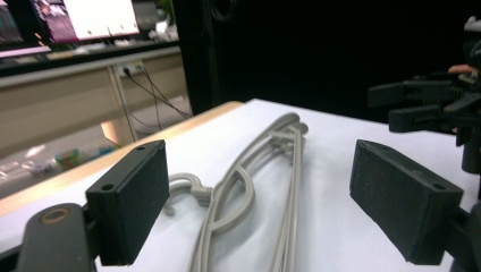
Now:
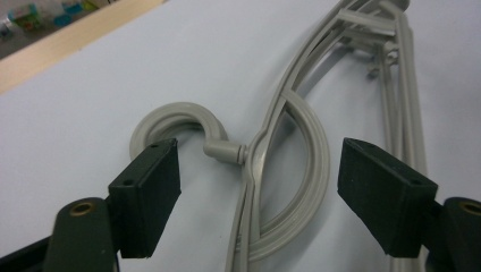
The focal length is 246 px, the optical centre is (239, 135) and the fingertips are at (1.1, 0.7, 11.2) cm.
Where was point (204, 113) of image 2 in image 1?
[191, 175]
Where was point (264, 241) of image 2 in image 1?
[217, 223]
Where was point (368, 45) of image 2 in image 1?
[289, 148]
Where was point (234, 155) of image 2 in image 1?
[205, 193]
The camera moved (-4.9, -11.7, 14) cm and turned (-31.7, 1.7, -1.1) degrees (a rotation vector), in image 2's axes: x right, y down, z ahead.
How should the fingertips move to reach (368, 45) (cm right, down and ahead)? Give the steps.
In image 1: (289, 148)
Lens distortion: small
With the camera's turn undone = (289, 148) rotated by (31.7, -1.7, 1.1) degrees = (289, 2)
Shift in x = 289 − 368 = -79 px
Pixels from centre = 289 − 239 = 50 px
Depth = (focal length × move right − pixels from centre × move ahead) ÷ shift = (246 × (-4.9) − 50 × 14) ÷ (-79) = (-1205.4 − 700) ÷ (-79) = -1905.4 ÷ (-79) = 24.1 cm
Right of the camera = (x − centre x) × depth ÷ focal length = (368 − 239) × 24.1 ÷ 246 = 12.6 cm
Down from the camera = (y − centre y) × depth ÷ focal length = (45 − 135) × 24.1 ÷ 246 = -8.8 cm
Offset = (right, down, depth) − fingertips = (12.6, -8.8, 24.1) − (1.1, 0.7, 11.2) = (11.5, -9.5, 12.9) cm
Would the fingertips close on that exact spot? no
